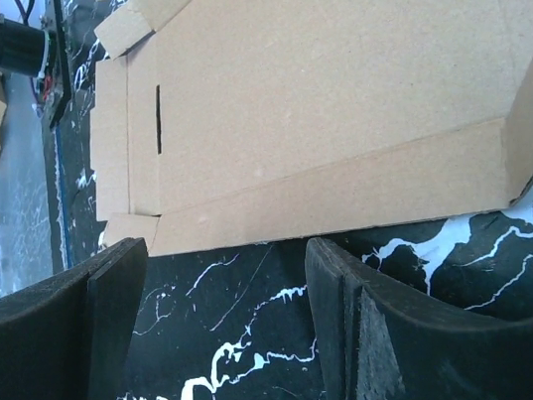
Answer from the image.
Query: How far left or right of the fingertips is the cardboard at x=306, y=98? (in centimetres) Round it.
Result: Right 4 centimeters
Query: How far must I push the gripper forward so the fingertips line up with the cardboard at x=306, y=98? (in centimetres) Round it.
Result: About 6 centimeters
